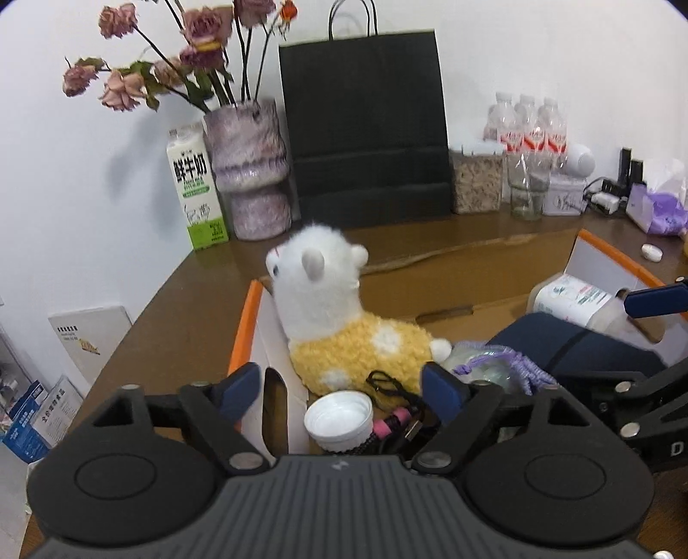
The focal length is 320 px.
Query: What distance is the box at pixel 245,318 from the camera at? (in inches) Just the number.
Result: 8.3
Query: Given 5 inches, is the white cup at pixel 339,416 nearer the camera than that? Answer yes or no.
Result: No
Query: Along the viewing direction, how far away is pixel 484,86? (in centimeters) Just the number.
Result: 50.2
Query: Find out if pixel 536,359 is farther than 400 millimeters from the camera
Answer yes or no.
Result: No
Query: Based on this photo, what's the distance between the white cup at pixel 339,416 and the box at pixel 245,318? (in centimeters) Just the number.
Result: 8.9
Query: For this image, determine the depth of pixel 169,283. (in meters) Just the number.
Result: 0.456
